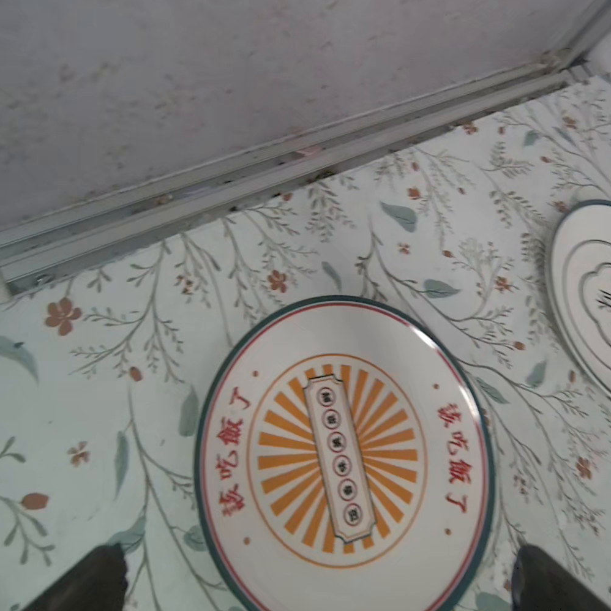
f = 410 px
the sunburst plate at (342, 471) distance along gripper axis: 11.5 cm
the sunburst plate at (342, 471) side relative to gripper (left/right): right
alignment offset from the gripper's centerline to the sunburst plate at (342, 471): right 1.1 cm, down 8.5 cm
